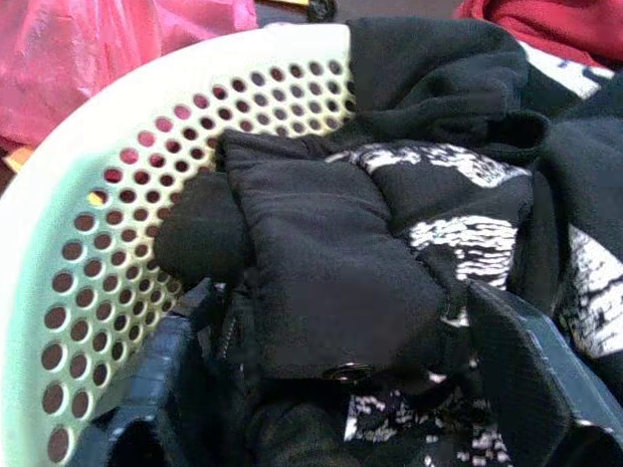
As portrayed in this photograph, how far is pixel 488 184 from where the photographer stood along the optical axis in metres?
0.141

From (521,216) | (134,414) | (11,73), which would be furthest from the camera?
(11,73)

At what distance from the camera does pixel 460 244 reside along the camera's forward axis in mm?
129

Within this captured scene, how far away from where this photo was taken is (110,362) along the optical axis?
5.84 inches

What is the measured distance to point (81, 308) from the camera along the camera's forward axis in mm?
137

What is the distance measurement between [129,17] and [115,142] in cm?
9.6

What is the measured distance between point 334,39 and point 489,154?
10.2cm

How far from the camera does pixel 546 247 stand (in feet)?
0.462

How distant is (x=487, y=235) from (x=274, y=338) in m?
0.076

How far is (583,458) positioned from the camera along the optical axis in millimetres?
66

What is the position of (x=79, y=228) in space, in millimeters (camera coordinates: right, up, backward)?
(-81, 2, -142)

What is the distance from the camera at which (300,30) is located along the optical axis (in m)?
0.202

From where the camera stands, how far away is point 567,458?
0.221 feet

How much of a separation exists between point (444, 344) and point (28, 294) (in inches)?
4.52

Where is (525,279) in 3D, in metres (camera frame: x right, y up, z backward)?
(0.074, -0.016, -0.140)

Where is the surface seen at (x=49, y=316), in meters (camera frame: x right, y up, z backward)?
(-0.080, -0.026, -0.124)

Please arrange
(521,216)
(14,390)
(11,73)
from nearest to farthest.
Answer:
(14,390) < (521,216) < (11,73)

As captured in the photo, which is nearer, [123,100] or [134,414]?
[134,414]

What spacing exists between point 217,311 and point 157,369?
0.041 metres

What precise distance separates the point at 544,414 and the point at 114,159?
150mm

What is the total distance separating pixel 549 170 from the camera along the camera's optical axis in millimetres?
151

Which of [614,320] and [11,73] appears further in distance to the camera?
[11,73]

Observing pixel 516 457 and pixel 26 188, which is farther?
pixel 26 188
